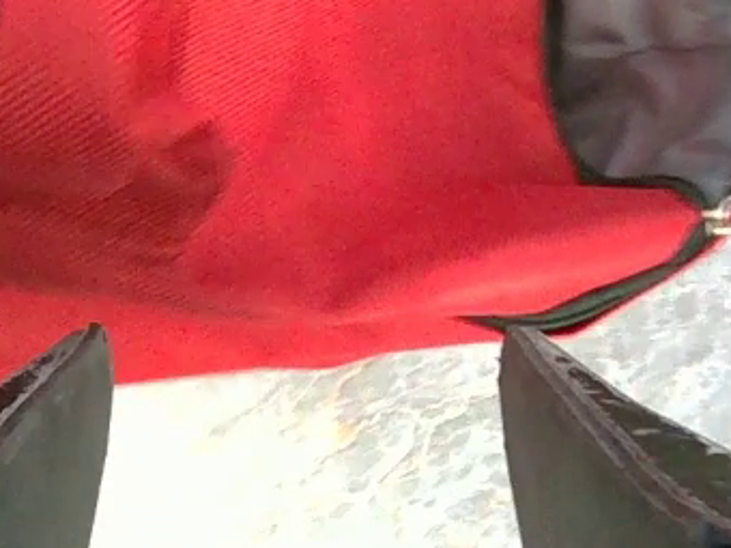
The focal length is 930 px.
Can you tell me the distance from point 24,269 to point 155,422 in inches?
3.99

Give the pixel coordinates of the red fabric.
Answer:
(37,39)

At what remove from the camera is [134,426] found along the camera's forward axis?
0.298 metres

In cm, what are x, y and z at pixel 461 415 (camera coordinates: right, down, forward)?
(3.7, 5.6, 37.2)

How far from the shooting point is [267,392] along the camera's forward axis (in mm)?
324

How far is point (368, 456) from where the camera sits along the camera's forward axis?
0.350 m

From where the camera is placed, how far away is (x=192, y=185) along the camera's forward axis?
0.232m

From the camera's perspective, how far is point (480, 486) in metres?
0.380

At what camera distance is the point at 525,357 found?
13.4 centimetres

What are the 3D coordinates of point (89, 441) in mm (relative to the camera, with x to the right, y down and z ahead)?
(-39, 24, 131)

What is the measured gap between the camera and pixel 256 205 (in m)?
0.246

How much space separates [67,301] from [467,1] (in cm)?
16.6

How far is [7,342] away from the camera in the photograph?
222 millimetres
